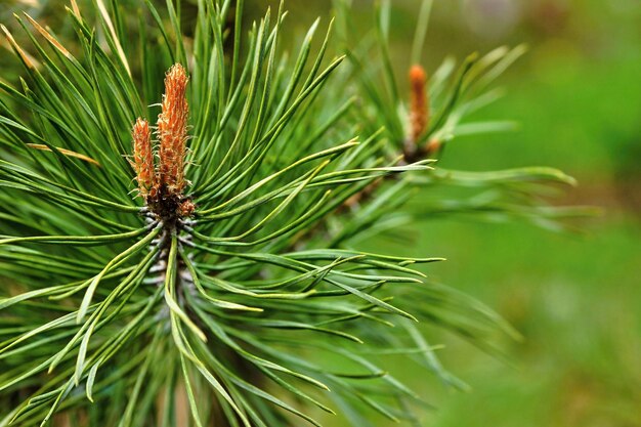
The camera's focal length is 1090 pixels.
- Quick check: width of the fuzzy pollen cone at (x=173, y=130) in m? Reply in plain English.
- Maybe 0.006 m.
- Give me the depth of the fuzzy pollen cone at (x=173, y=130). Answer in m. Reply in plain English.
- I'd say 0.209 m.
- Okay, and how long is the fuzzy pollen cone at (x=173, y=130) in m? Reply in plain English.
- 0.025 m, roughly.
